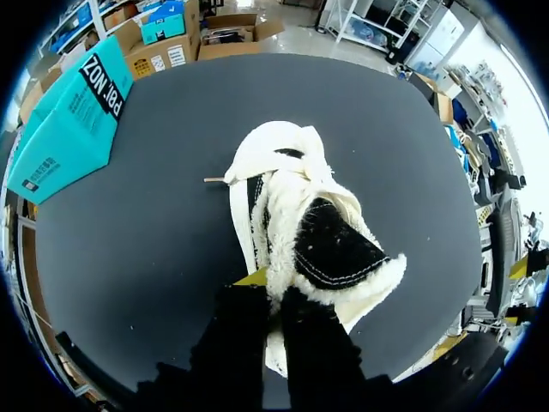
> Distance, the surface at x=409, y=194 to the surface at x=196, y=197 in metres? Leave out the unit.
0.315
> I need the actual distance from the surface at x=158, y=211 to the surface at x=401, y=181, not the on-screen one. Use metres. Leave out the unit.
0.354
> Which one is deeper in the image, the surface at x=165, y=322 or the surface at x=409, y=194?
surface at x=409, y=194
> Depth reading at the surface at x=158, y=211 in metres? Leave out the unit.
0.186
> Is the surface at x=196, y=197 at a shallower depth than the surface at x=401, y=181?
yes
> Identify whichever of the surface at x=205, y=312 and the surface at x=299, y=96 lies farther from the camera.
surface at x=299, y=96
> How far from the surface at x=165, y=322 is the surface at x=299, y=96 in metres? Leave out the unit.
0.378
